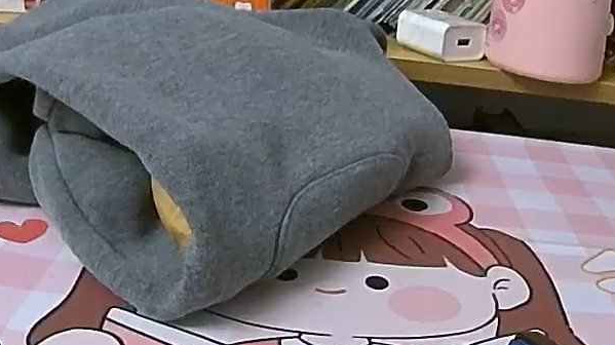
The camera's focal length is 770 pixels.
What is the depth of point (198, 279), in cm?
25.9
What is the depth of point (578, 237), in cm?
35.3
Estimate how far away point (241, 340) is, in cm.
26.3
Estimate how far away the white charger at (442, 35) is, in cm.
54.2
